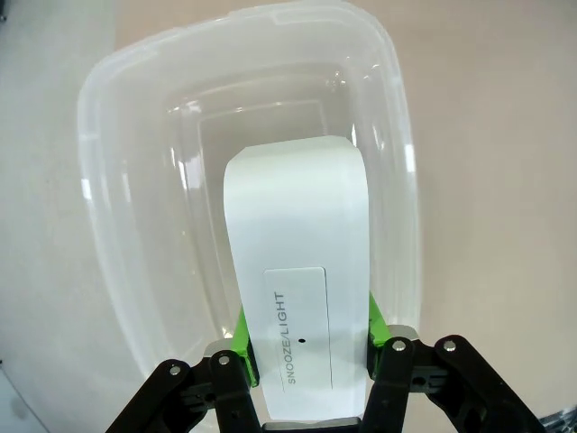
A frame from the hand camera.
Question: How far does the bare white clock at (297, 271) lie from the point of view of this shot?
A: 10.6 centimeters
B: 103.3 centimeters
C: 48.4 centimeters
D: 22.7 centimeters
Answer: A: 10.6 centimeters

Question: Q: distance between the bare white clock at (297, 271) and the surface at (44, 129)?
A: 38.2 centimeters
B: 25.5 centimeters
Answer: A: 38.2 centimeters

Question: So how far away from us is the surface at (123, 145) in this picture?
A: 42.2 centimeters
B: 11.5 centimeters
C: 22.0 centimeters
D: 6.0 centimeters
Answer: C: 22.0 centimeters

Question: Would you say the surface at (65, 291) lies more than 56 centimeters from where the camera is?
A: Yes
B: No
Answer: B: No

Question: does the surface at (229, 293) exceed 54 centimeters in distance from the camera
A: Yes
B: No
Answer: B: No

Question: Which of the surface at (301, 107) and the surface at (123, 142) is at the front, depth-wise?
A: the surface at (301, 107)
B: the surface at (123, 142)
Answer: B: the surface at (123, 142)

